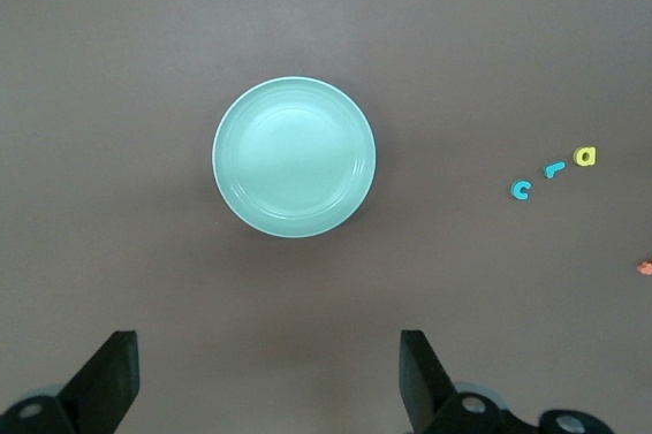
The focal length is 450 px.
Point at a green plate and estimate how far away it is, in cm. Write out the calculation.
Pixel: (295, 157)
Edge pixels: (212, 157), (376, 157)
Size in pixels = 376 - 212 = 164 px
True size: about 19.8 cm
Distance = focal length * true size / size in pixels = 450 * 19.8 / 164 = 54.3 cm
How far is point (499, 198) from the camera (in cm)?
58.4
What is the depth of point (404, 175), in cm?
57.4
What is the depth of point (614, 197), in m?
0.591
